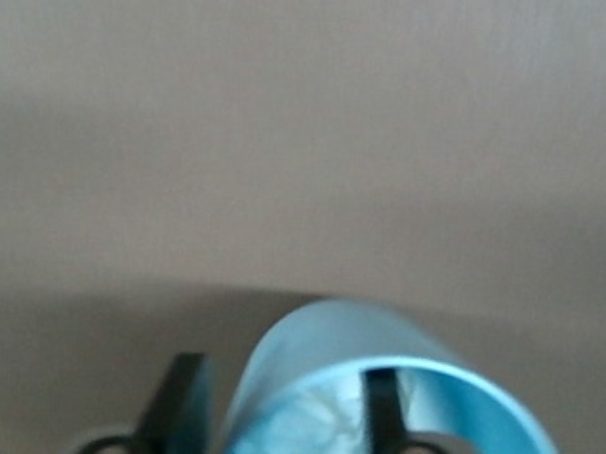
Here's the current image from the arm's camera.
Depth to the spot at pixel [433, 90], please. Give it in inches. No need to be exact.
It's about 9 inches away.
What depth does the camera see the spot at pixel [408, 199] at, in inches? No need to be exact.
The depth is 9 inches.
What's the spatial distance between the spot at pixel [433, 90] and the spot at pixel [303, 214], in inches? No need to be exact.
roughly 2 inches
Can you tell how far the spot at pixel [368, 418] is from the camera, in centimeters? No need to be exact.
That's 14 centimeters.
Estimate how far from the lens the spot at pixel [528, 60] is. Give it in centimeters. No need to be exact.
I'd say 22 centimeters.
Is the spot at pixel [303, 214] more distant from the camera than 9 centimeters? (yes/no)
Yes.
